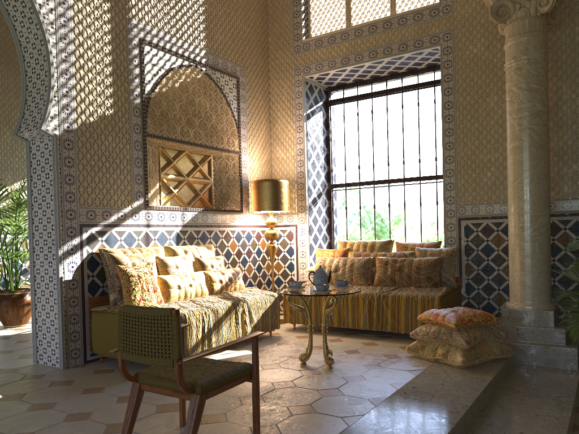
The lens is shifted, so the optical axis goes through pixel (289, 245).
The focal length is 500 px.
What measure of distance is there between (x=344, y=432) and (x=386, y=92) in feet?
25.8

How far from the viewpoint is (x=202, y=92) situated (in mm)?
9004

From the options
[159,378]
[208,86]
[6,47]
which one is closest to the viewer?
[159,378]

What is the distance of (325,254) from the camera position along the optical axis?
9606mm

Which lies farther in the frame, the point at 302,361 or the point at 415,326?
the point at 415,326

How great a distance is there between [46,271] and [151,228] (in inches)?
68.0

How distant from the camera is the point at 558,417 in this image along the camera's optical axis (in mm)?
5010

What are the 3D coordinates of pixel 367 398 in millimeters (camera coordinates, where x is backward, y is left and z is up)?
(-5170, -809, -1589)

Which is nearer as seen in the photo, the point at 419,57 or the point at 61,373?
the point at 61,373

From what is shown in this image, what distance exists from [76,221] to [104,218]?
1.48 feet

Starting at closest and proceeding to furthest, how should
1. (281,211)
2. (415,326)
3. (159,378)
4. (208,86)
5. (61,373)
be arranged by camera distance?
1. (159,378)
2. (61,373)
3. (415,326)
4. (208,86)
5. (281,211)

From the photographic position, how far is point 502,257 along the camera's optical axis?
834 cm

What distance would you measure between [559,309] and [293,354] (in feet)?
14.1

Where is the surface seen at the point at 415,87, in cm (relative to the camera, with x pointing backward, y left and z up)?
(-1001, -253, 315)

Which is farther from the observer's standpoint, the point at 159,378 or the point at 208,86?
the point at 208,86

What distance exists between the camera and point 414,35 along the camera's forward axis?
9028mm

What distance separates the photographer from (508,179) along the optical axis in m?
7.55

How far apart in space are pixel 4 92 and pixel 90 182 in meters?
5.86

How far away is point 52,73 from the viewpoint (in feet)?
21.5

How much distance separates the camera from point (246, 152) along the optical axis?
33.0 feet

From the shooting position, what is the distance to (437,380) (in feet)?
18.9

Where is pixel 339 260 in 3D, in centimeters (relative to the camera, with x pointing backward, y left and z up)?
(-918, -92, -29)

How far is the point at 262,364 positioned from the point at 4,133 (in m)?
8.41
